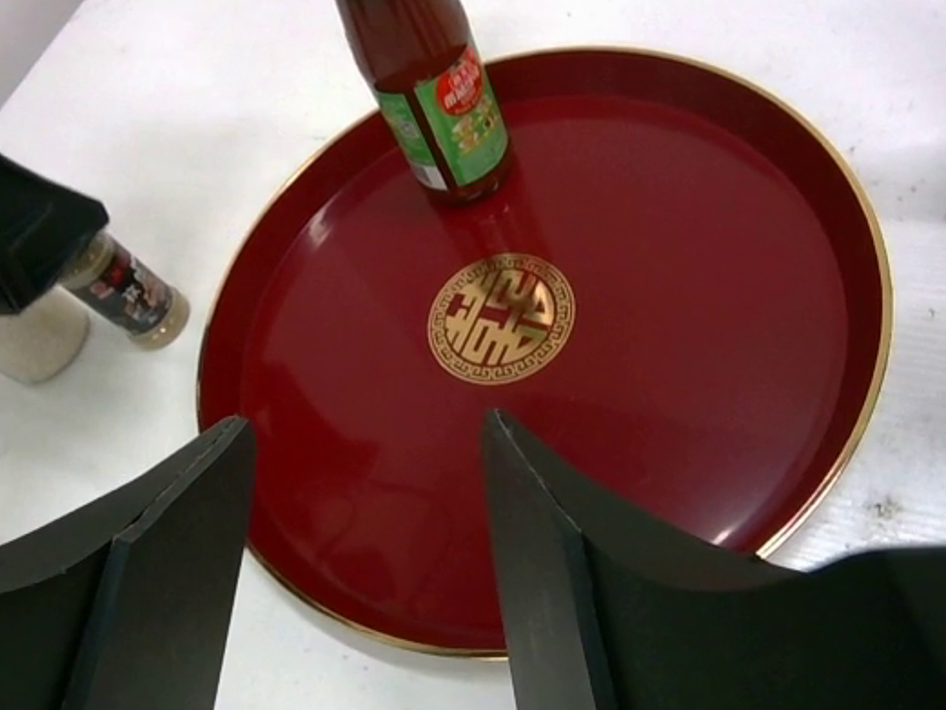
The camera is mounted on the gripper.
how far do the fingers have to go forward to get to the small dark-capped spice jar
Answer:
Roughly 185 millimeters.
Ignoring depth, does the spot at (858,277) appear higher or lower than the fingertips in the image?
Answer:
Higher.
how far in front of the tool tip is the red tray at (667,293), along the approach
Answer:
Roughly 131 millimeters.
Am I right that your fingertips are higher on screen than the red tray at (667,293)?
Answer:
No.
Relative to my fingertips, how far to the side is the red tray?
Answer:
Right 126 millimeters.
